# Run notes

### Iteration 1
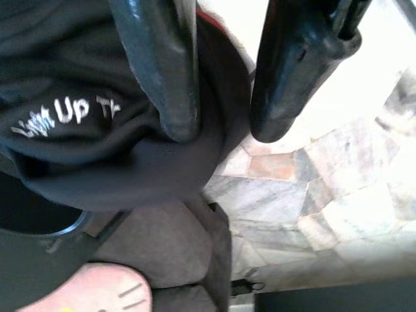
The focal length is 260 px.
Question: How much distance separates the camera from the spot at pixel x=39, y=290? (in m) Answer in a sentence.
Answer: The spot at pixel x=39, y=290 has a depth from the camera of 0.393 m.


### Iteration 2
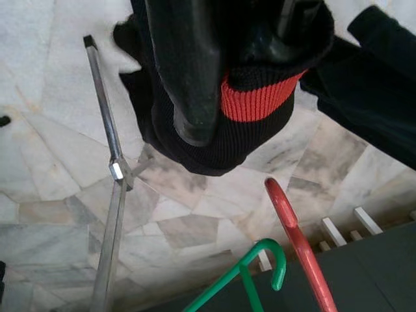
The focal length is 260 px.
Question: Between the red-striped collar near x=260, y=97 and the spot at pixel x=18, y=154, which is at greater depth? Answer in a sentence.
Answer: Comparing the red-striped collar near x=260, y=97 with the spot at pixel x=18, y=154, the object at greater depth is the spot at pixel x=18, y=154.

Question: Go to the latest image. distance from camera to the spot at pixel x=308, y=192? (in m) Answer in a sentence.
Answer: The depth of the spot at pixel x=308, y=192 is 1.209 m.

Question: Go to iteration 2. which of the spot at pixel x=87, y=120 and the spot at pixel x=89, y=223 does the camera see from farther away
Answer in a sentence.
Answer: Of the spot at pixel x=87, y=120 and the spot at pixel x=89, y=223, the more distant from the viewpoint is the spot at pixel x=89, y=223.

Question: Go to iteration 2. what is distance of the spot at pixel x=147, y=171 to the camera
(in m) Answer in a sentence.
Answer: The range from the camera to the spot at pixel x=147, y=171 is 0.939 m.

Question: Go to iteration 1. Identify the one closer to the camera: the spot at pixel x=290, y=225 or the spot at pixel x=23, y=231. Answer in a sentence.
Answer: Between the spot at pixel x=290, y=225 and the spot at pixel x=23, y=231, the one closer to the camera is the spot at pixel x=23, y=231.

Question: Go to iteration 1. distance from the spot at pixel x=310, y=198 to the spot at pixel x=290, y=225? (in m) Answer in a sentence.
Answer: From the spot at pixel x=310, y=198 to the spot at pixel x=290, y=225 it is 0.187 m.

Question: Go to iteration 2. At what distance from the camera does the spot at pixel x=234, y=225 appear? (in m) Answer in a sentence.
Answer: The camera is separated from the spot at pixel x=234, y=225 by 1.240 m.

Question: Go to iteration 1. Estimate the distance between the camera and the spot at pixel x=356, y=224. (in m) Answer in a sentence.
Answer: Looking through the camera, the spot at pixel x=356, y=224 is about 1.097 m away.

